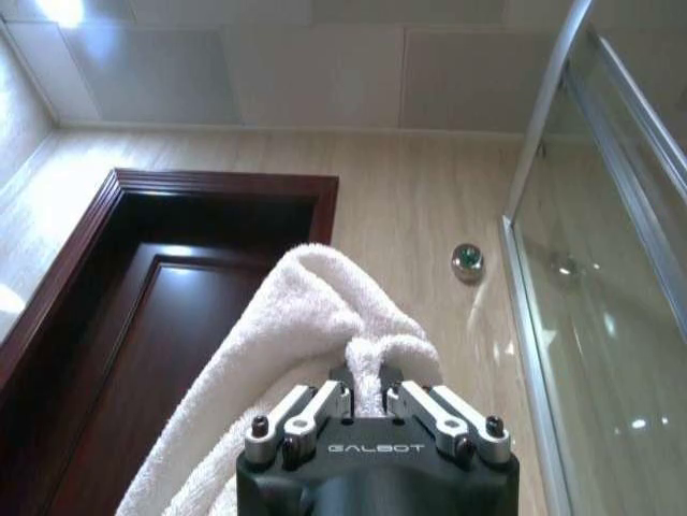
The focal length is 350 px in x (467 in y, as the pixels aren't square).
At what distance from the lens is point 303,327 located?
22.6cm

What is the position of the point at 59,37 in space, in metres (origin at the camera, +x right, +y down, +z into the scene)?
(-1.034, -0.611, 1.245)

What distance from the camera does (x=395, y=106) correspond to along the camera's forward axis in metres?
1.266

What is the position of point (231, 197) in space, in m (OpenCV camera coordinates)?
(-0.393, -0.171, 1.182)

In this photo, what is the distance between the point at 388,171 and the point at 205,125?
29.53 inches

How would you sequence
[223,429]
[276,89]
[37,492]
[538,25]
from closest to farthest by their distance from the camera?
[223,429]
[37,492]
[538,25]
[276,89]

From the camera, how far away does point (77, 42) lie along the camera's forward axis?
4.097 ft

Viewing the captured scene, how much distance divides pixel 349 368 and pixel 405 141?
1.187 metres

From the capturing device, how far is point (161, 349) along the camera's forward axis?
1029 millimetres

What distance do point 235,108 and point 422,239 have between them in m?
0.813

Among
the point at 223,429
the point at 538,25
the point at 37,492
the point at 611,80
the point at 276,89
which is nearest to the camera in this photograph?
the point at 223,429

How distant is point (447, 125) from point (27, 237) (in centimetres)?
147.5

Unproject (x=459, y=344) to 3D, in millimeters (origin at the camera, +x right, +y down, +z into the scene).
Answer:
(288, 154, 886)

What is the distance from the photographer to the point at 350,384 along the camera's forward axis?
0.638ft

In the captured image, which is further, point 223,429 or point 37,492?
point 37,492

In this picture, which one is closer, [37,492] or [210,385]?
[210,385]

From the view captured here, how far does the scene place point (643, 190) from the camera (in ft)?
1.720

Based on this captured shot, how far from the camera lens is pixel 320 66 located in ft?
3.963

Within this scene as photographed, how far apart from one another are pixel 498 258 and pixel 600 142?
40.6 centimetres

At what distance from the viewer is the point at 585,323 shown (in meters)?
0.704

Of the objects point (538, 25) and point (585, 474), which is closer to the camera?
point (585, 474)

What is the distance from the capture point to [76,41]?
1246 mm

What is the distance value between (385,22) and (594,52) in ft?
2.008
